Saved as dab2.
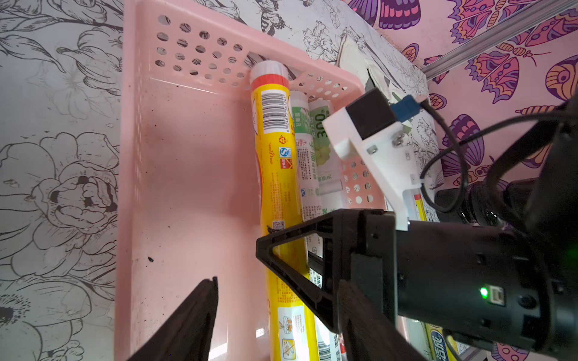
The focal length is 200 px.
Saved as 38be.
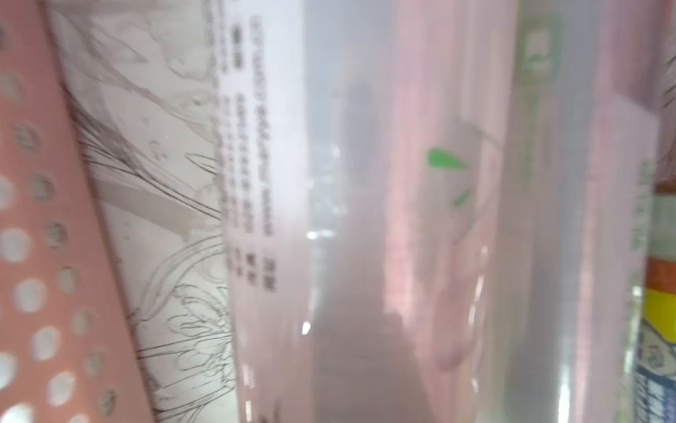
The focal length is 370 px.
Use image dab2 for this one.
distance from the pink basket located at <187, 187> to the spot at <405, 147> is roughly eight inches
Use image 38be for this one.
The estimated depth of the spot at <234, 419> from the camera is six inches.
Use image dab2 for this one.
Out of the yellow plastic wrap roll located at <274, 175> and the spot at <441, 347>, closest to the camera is the yellow plastic wrap roll located at <274, 175>.
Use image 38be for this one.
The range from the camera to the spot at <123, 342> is six inches.
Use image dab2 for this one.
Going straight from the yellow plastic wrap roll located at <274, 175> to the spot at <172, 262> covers five inches.
